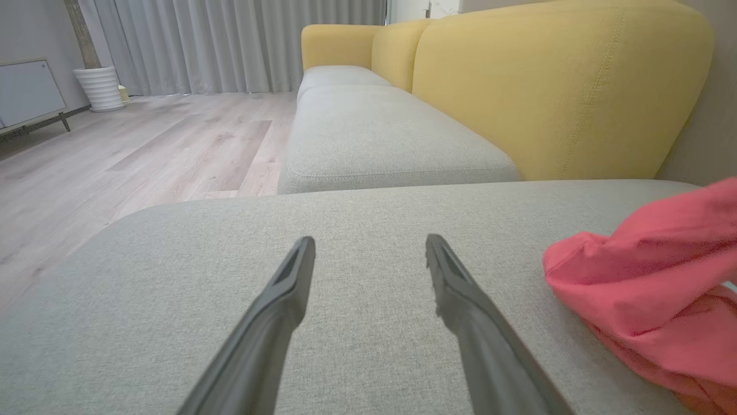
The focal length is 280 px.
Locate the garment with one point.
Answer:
[650, 288]
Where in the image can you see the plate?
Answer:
There isn't a plate in this view.
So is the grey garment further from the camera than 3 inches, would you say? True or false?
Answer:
I don't see the grey garment anywhere in the frame.
